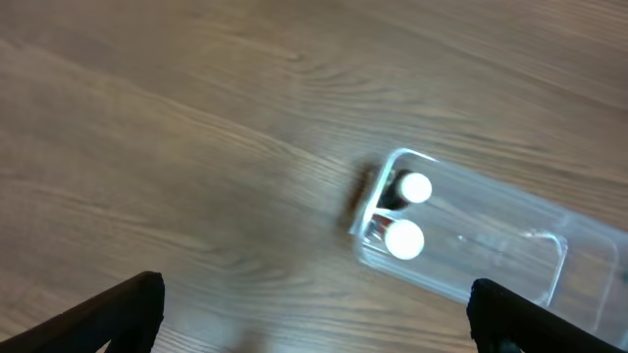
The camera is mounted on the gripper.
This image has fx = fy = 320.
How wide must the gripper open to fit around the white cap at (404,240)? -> 1.4 inches.
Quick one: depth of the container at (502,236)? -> 17.5 inches.
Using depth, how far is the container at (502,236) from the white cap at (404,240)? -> 9.3 inches.
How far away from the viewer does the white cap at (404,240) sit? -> 11.6 inches.
